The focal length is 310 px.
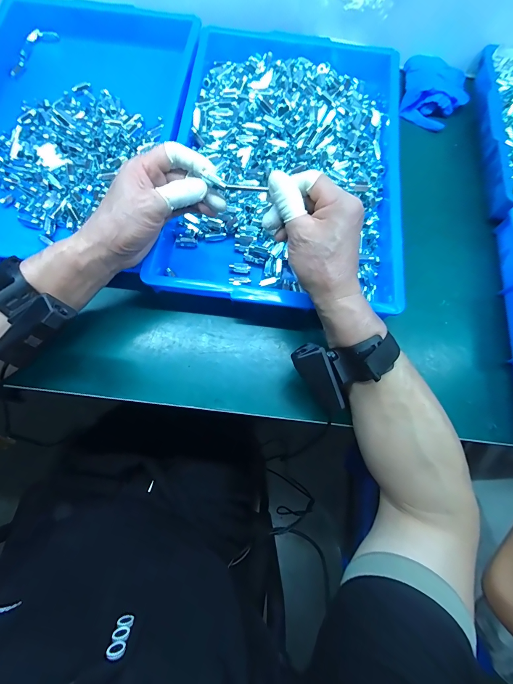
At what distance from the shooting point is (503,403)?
0.358 metres

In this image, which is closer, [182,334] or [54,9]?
[182,334]

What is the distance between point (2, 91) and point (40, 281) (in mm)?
396

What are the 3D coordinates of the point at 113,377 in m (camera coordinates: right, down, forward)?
(-0.163, 0.041, 0.358)

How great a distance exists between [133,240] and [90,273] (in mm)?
52

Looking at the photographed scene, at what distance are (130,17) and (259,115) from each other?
318 millimetres

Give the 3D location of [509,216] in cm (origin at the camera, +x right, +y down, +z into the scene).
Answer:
(31.2, -15.4, 38.6)

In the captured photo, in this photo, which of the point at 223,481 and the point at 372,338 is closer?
the point at 372,338

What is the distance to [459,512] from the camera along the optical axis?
277 mm

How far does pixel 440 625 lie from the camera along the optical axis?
22.3cm

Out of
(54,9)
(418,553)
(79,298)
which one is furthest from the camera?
(54,9)

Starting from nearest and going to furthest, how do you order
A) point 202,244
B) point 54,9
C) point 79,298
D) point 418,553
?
point 418,553 → point 79,298 → point 202,244 → point 54,9

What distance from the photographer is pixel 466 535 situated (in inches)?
10.93

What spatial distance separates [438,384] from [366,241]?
0.632 ft

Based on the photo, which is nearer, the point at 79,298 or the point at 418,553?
the point at 418,553

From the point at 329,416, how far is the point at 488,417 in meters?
0.186

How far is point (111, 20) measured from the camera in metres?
0.488

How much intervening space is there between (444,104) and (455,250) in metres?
0.224

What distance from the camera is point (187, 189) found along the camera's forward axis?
0.947 ft

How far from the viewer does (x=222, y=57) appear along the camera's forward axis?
1.561 ft

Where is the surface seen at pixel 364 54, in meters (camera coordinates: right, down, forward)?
(0.159, -0.424, 0.463)

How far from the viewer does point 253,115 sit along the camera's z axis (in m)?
0.385

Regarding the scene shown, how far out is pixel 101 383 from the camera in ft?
1.166
